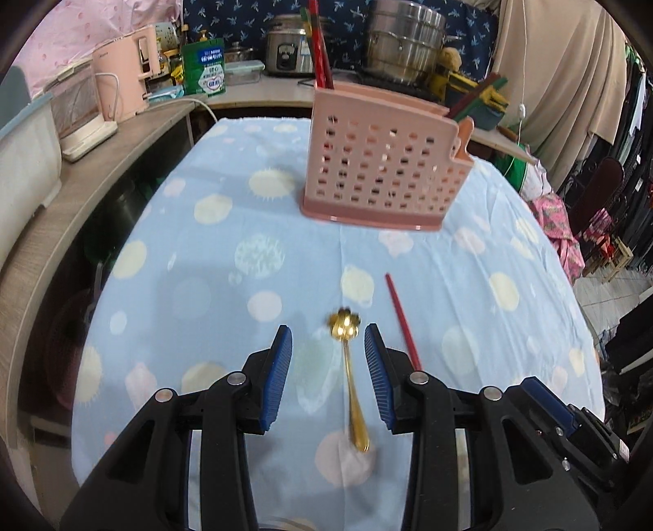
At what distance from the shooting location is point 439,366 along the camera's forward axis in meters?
0.196

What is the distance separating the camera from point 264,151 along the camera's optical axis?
1.200ft

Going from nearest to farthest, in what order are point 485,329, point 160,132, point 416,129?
point 416,129, point 485,329, point 160,132

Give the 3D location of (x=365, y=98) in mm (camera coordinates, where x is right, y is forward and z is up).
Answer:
(32, 176, 140)

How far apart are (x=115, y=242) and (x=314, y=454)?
0.592 meters

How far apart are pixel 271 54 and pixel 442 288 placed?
0.907 metres

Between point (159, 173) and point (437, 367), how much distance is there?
2.651 feet

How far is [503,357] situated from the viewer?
0.668 feet

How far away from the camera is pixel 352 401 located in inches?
6.84

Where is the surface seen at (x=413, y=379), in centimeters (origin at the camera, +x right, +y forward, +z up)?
(2.9, 7.5, -3.8)

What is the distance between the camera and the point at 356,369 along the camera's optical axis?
7.49 inches

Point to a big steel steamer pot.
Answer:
(403, 39)

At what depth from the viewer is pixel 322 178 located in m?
0.249

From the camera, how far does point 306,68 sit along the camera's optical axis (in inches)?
26.80

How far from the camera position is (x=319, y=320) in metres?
0.213

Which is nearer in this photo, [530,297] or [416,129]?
[416,129]

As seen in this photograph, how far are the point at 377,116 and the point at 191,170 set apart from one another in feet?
0.912

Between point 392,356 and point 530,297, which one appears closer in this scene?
point 392,356
